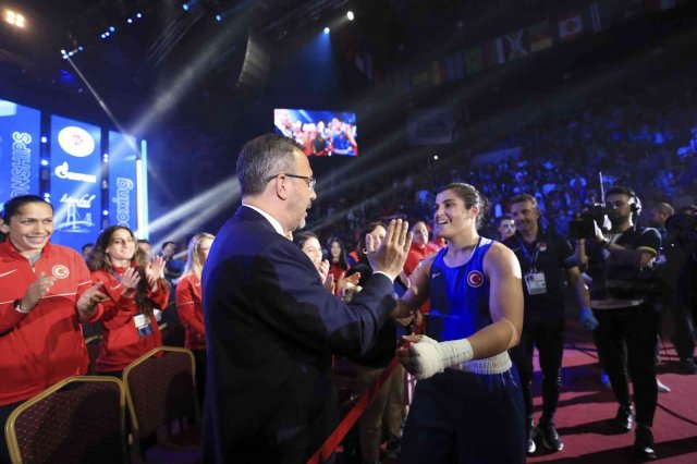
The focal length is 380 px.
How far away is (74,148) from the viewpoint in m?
10.4

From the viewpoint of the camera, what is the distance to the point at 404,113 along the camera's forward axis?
19.7 m

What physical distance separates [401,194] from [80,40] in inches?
503

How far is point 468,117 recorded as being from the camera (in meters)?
19.1

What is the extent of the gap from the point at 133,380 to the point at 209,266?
1.68 m

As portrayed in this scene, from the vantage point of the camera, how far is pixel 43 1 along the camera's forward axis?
314 inches

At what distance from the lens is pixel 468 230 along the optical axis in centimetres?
236

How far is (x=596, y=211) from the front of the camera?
3512 millimetres

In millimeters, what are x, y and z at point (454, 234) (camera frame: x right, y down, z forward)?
(661, 17, 2355)

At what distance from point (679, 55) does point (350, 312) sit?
18923 mm

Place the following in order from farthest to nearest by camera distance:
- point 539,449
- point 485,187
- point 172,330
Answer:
point 485,187 > point 172,330 > point 539,449

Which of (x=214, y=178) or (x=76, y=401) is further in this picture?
(x=214, y=178)

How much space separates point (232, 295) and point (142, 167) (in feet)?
41.7

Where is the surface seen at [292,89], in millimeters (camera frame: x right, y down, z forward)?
(-2170, -5498, 14633)

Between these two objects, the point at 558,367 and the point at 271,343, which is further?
the point at 558,367

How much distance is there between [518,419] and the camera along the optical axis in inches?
76.6

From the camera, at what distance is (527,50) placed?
14.4 m

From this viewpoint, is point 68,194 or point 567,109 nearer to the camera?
point 68,194

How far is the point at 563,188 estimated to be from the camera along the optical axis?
1358 cm

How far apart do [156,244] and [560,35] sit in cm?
1606

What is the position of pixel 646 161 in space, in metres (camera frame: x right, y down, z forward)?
(10.30, -2.43, 13.08)

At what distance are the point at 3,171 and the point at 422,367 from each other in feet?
35.8

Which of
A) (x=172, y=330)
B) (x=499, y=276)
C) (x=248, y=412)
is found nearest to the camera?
(x=248, y=412)
